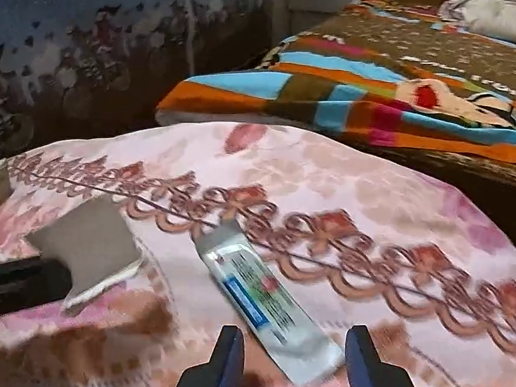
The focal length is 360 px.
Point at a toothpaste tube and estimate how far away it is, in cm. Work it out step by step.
Pixel: (294, 343)
Opposite edges: (245, 321), (285, 289)
Size in pixels = √((285 - 245)² + (321 - 289)²) = 51 px
Actual size ≈ 2.1 cm
Depth = focal length × actual size / size in pixels = 360 × 2.1 / 51 = 14.8 cm
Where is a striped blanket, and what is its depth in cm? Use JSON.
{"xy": [382, 74], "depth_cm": 67.6}
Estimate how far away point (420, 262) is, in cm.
15.9
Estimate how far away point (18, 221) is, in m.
0.214
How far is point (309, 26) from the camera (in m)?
1.813
